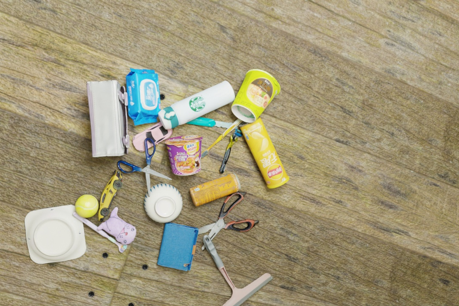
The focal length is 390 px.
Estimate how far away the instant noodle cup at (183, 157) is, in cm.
112.2
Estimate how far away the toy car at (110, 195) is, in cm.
111.4
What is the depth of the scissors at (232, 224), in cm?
119.7
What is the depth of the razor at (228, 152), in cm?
118.0
